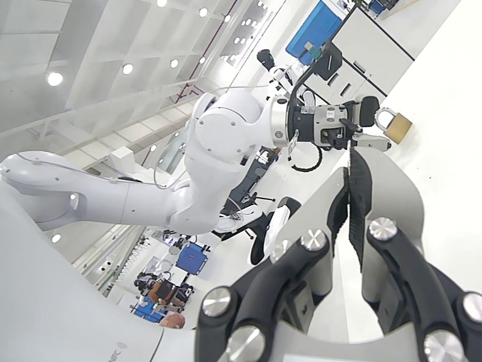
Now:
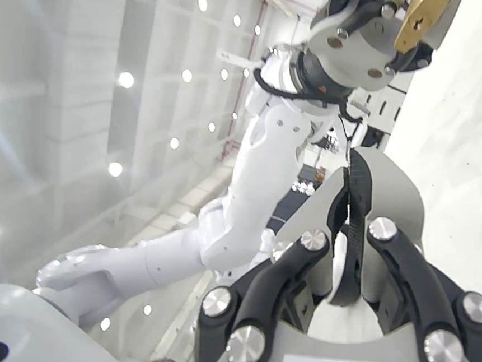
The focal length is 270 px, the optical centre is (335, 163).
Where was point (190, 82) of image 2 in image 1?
[163, 8]
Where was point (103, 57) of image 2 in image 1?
out of view
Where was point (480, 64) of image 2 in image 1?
[445, 100]
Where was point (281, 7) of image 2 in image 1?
out of view
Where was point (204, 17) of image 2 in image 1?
out of view
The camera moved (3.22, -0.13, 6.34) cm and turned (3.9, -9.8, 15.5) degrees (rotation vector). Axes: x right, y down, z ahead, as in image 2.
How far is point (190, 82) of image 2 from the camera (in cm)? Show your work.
In image 1: (163, 8)
Lens distortion: too large to triangulate
Estimated depth ≈ 480.8 cm
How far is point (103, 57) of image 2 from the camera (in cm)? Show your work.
In image 1: out of view, so can't triangulate
Estimated depth ≈ 310.1 cm
